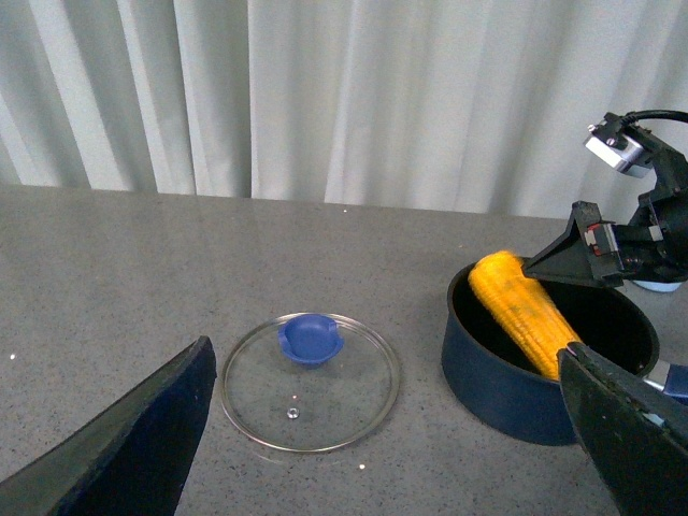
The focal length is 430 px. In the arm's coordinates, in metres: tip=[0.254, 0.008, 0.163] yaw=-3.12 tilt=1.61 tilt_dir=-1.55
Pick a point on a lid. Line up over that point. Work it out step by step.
Lid: at (295, 405)
Where the gripper would land: below the picture
Offset right in the picture ≈ -0.043 m
Offset up in the picture ≈ 0.199 m
Picture right, in the arm's axes = (cos(yaw), sin(yaw)) = (cos(-3.12), sin(-3.12)) = (-1.000, -0.022)
Picture up, in the arm's axes = (-sin(yaw), cos(yaw)) = (0.022, -1.000)
Move = offset right * picture right + offset up * picture up = -0.043 * (-1.000, -0.022) + 0.199 * (0.022, -1.000) = (0.047, -0.198) m
Goal = tip + move = (0.254, 0.008) + (0.047, -0.198) = (0.301, -0.190) m
Distance to move = sqrt(0.047^2 + (-0.198)^2) = 0.204 m
Lined up before moving (within 0.02 m)? 0.204 >= 0.02, so no
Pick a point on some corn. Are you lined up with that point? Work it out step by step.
Corn: at (514, 298)
Where the gripper would land: below the picture
Offset right in the picture ≈ 0.147 m
Offset up in the picture ≈ 0.238 m
Picture right, in the arm's axes = (cos(yaw), sin(yaw)) = (cos(-3.12), sin(-3.12)) = (-1.000, -0.022)
Picture up, in the arm's axes = (-sin(yaw), cos(yaw)) = (0.022, -1.000)
Move = offset right * picture right + offset up * picture up = 0.147 * (-1.000, -0.022) + 0.238 * (0.022, -1.000) = (-0.142, -0.241) m
Goal = tip + move = (0.254, 0.008) + (-0.142, -0.241) = (0.112, -0.233) m
Distance to move = sqrt((-0.142)^2 + (-0.241)^2) = 0.280 m
Lined up (within 0.02 m)? 0.280 >= 0.02, so no
